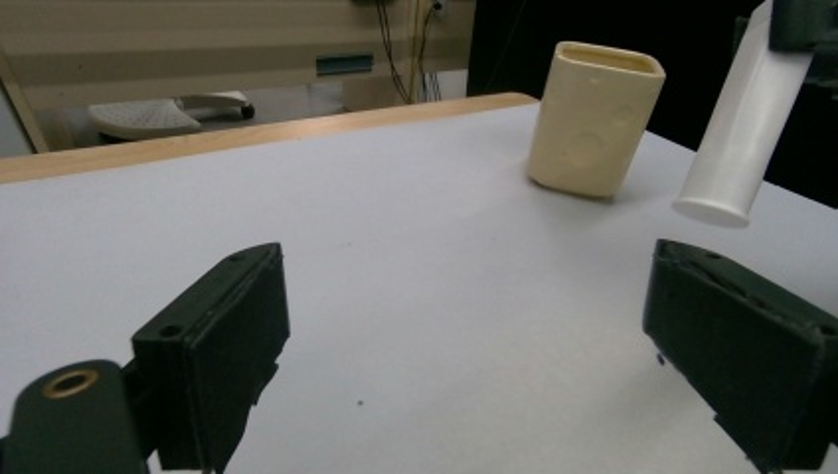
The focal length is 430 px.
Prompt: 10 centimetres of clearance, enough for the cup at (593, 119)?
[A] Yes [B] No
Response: A

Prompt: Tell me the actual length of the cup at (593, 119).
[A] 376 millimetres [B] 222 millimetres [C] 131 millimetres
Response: C

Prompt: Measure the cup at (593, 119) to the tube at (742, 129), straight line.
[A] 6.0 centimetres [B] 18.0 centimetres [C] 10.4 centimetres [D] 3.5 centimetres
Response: B

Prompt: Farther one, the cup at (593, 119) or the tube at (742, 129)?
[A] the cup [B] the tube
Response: A

